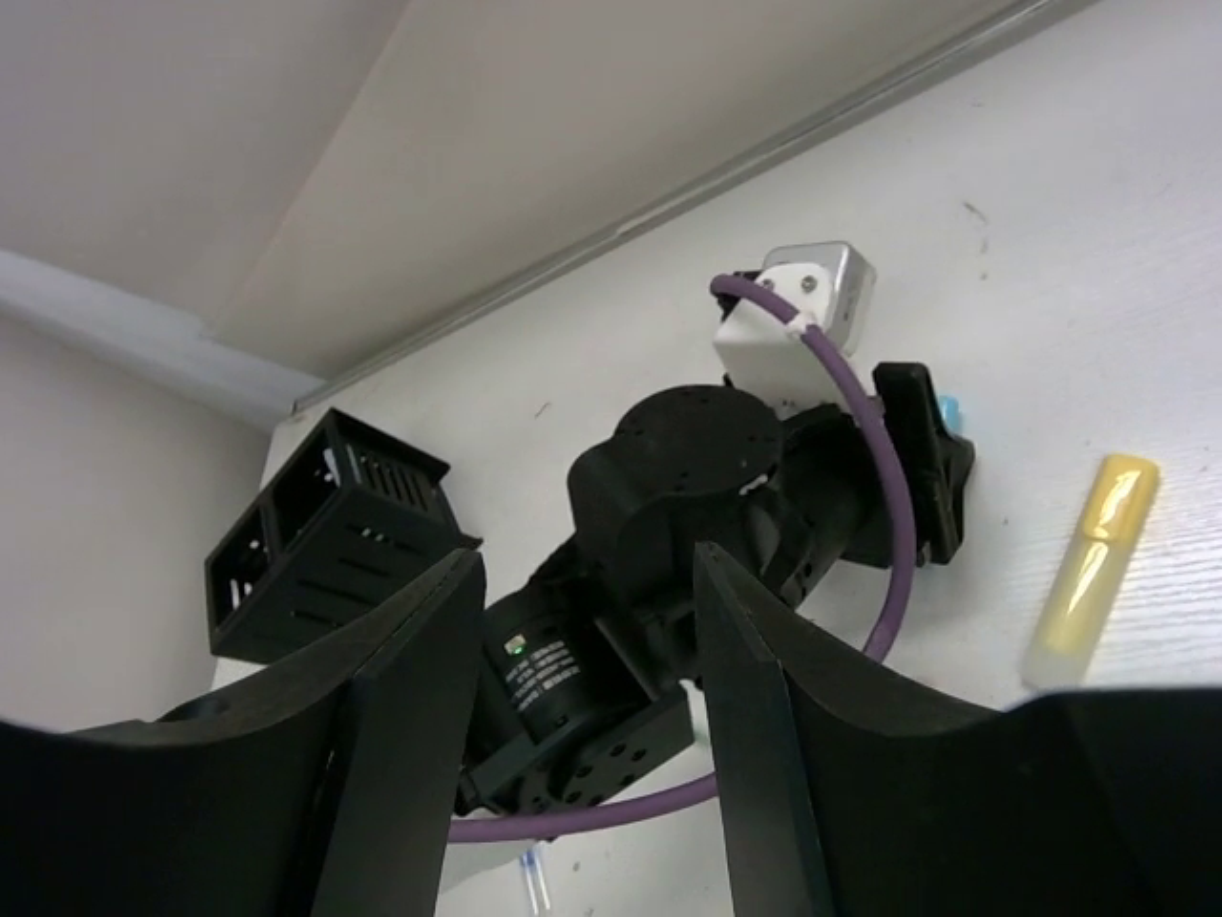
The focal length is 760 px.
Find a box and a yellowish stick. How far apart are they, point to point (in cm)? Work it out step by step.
Box: pixel (325, 526), depth ≈ 55.2 cm
Yellowish stick: pixel (1089, 570), depth ≈ 34.8 cm
Offset in the image plane ≈ 43.3 cm
Depth offset = 55.2 - 34.8 = 20.4 cm
Total distance = √(offset in the image plane² + depth offset²) = √(43.3² + 20.4²) = 47.9 cm
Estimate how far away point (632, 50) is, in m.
0.547
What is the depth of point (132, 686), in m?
0.819
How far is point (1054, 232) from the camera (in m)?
0.430
